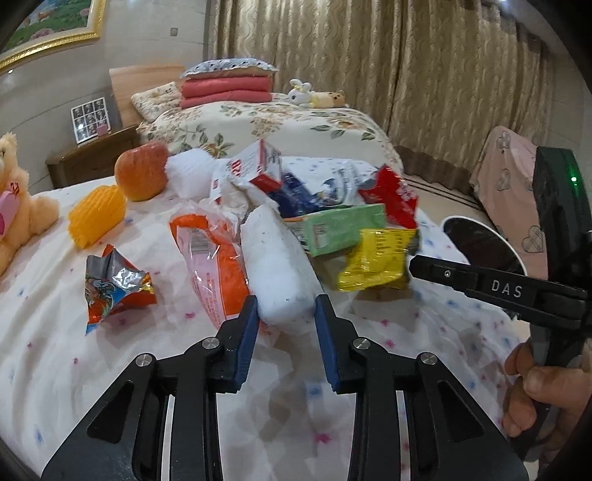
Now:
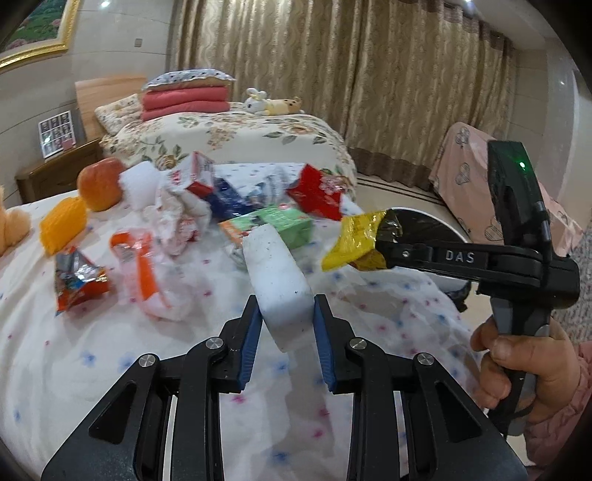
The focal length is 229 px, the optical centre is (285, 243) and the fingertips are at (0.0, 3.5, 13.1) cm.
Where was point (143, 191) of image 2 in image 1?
[194, 181]
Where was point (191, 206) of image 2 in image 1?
[258, 204]
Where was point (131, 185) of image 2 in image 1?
[179, 174]
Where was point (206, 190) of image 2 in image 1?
[274, 185]
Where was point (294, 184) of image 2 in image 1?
[368, 186]
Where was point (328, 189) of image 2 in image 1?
[405, 195]
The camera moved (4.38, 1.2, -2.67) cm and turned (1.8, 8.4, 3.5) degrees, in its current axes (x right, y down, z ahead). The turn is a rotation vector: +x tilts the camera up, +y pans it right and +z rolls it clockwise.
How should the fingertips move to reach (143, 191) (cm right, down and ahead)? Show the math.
Same point in image 1: (194, 181)
Lens distortion: too large to triangulate
Estimated depth ≈ 26.4 cm
Right of the camera ≈ -19.4 cm
Down from the camera ≈ -7.0 cm
From the fingertips = (right, down, depth) − fingertips = (-19.4, -7.0, 26.4) − (0.0, 3.5, 13.1) = (-19.4, -10.5, 13.3) cm
Would closing now pinch that exact spot? no
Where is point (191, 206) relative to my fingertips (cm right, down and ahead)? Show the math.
Same point in image 1: (258, 204)
Lens distortion: too large to triangulate
Estimated depth ≈ 22.6 cm
Right of the camera ≈ -9.9 cm
Down from the camera ≈ -3.9 cm
From the fingertips = (right, down, depth) − fingertips = (-9.9, -3.9, 22.6) − (0.0, 3.5, 13.1) = (-9.9, -7.4, 9.5) cm
Would closing now pinch that exact spot? no
